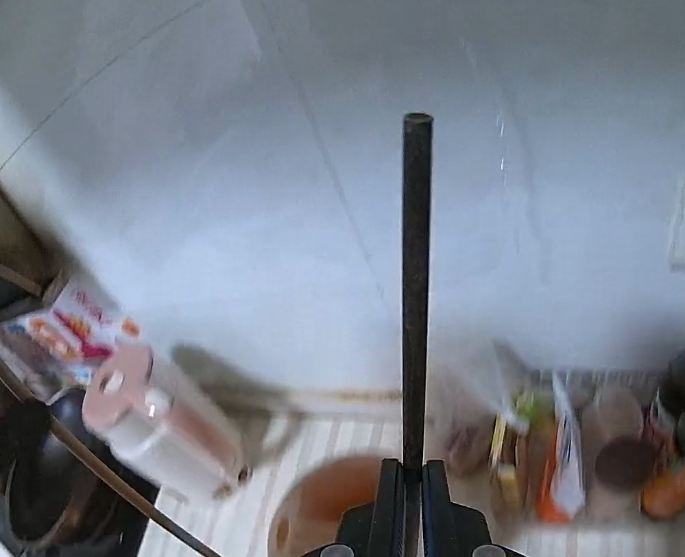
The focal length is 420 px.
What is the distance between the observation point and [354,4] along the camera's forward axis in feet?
0.70

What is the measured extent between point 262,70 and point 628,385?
0.45 meters

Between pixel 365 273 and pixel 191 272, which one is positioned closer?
pixel 365 273

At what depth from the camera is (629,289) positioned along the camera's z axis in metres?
0.29

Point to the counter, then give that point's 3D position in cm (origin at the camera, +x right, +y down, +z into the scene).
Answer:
(607, 556), at (27.6, 28.6, 30.6)

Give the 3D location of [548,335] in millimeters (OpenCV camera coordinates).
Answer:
(190, 48, 355)

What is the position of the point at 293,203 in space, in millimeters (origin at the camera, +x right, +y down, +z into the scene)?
(-40, -61, 338)

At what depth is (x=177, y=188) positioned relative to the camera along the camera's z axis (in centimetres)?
35.7

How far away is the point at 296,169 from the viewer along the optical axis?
1.026 ft

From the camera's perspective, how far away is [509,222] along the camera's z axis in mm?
289

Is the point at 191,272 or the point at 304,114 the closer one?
the point at 304,114

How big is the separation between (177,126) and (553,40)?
271 mm

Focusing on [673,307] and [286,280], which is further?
[286,280]

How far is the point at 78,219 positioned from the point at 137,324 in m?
0.20

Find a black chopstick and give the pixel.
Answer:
(417, 282)

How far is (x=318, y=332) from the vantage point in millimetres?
457

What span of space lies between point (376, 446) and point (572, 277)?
0.35 meters

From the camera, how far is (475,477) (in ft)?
1.45

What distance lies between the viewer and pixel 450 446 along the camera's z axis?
0.47 m
